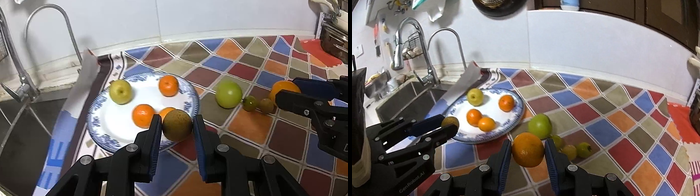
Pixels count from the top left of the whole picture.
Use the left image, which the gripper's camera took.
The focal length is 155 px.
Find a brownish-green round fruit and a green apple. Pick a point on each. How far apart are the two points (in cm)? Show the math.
Brownish-green round fruit: at (177, 124), depth ≈ 11.5 cm
Green apple: at (229, 94), depth ≈ 25.1 cm
Difference across the image ≈ 8.9 cm
Depth difference = 25.1 - 11.5 = 13.6 cm
Distance = √(difference across the image² + depth difference²) = √(8.9² + 13.6²) = 16.3 cm
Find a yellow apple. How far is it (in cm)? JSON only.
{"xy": [120, 91], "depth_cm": 27.9}
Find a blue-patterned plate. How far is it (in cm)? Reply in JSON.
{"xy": [95, 110], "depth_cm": 27.7}
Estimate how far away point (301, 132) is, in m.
0.20
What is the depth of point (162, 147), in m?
0.20
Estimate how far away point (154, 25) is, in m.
0.42
